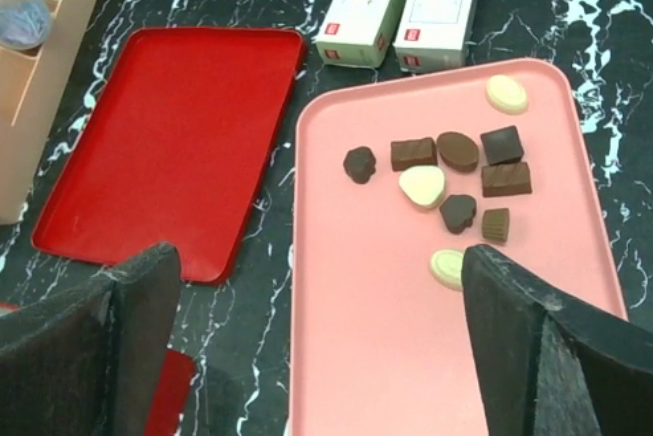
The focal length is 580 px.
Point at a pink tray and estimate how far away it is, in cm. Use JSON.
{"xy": [387, 423], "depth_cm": 37.2}
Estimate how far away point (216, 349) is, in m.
0.428
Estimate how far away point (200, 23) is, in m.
0.596
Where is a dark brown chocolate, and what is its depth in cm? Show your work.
Pixel: (457, 149)
Edge pixels: (436, 140), (479, 162)
Size in the image = √((479 − 436)² + (162 − 140)²) = 48 px
Actual size ≈ 3.6 cm
Distance = focal length × actual size / size in the image = 580 × 3.6 / 48 = 43.5 cm
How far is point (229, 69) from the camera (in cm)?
55.3
